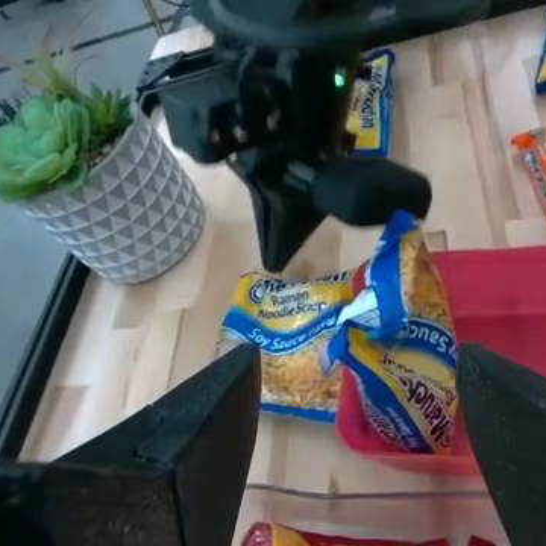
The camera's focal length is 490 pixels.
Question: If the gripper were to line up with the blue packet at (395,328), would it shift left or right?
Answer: Right, I think.

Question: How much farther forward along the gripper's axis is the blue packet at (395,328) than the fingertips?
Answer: It's 107 mm.

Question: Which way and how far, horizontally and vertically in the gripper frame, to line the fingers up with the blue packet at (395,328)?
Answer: Move 26 mm right and 43 mm down.

